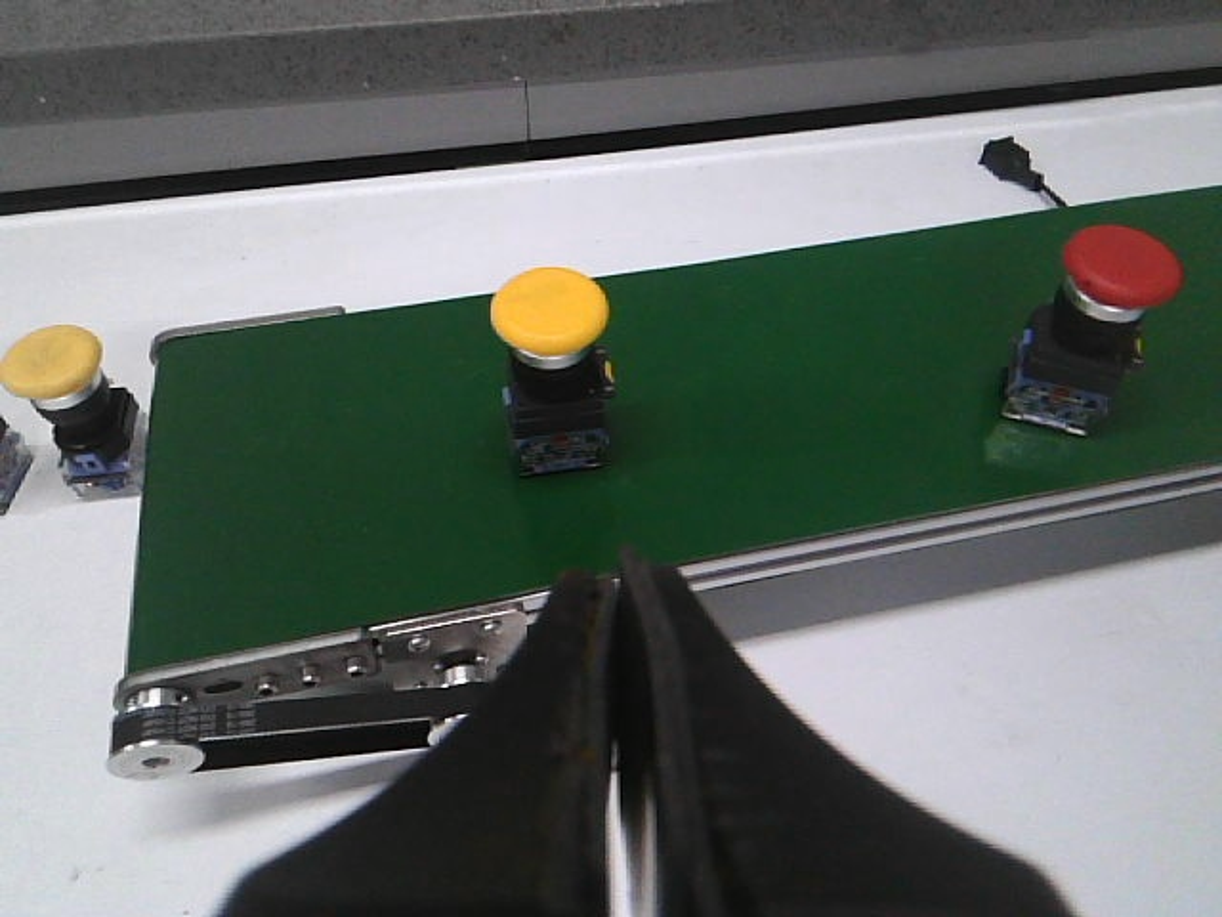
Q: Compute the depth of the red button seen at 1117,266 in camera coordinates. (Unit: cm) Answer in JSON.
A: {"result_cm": 32.1}
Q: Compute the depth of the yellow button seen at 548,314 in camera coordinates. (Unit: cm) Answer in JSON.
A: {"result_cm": 29.3}
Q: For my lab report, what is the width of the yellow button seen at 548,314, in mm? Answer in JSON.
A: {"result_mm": 37}
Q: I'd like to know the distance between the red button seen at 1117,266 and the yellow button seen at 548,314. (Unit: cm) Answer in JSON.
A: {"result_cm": 19.4}
